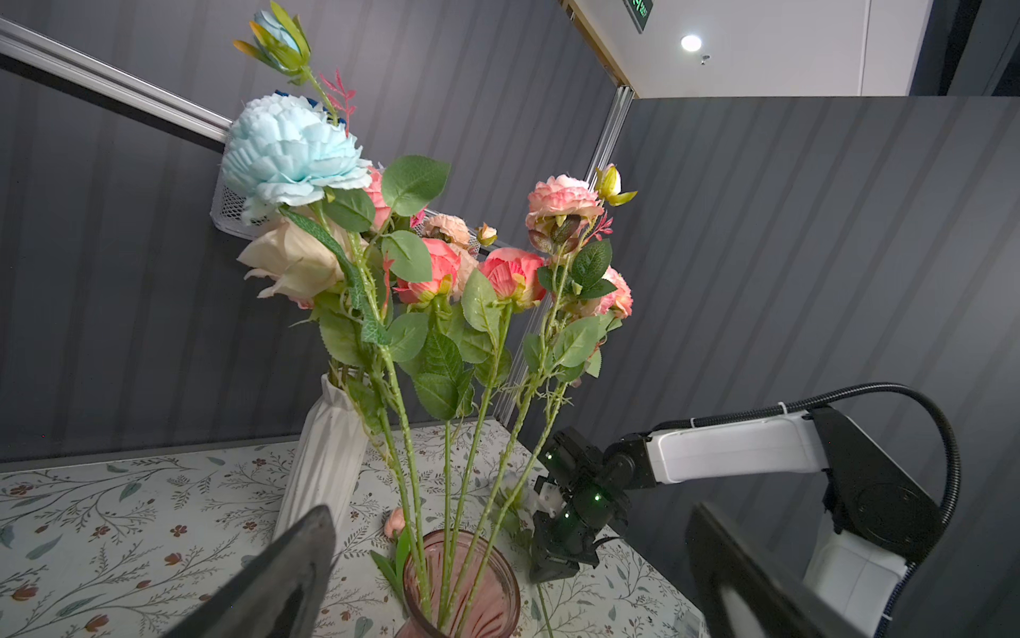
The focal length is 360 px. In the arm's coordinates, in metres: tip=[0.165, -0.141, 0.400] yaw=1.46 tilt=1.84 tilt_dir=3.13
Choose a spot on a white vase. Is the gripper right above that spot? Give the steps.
White vase: pixel (325, 459)
Where the gripper would land: below the image
Offset right in the image ≈ -0.149 m
Offset up in the image ≈ 0.315 m
Image right, in the arm's axes = (cos(yaw), sin(yaw)) = (cos(1.46), sin(1.46)) = (0.111, 0.994)
Image up, in the arm's axes = (-sin(yaw), cos(yaw)) = (-0.994, 0.111)
Move = offset right × image right + offset up × image up = -0.149 × (0.111, 0.994) + 0.315 × (-0.994, 0.111) = (-0.330, -0.113) m
New position = tip + move = (0.165, -0.141) + (-0.330, -0.113) = (-0.165, -0.254) m
Length of the move = √((-0.330)² + (-0.113)²) = 0.349 m
Lined up (within 0.02 m)? 0.349 ≥ 0.02, so no
